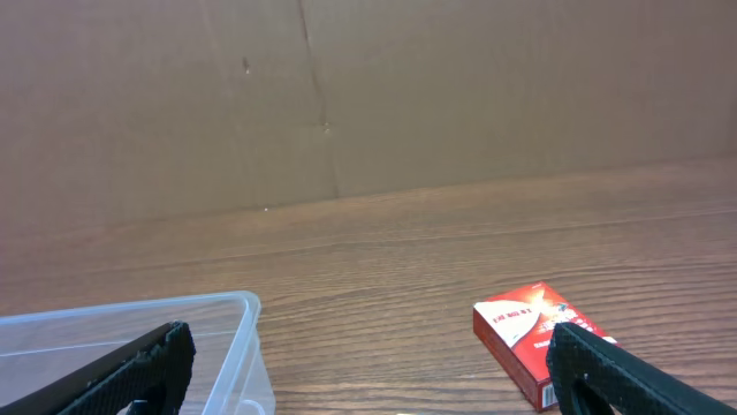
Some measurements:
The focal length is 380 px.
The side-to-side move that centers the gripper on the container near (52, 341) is twenty-five centimetres left.
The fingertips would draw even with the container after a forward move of fifteen centimetres.
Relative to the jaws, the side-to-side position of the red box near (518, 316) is twelve centimetres right.
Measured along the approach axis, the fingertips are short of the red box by seventeen centimetres.
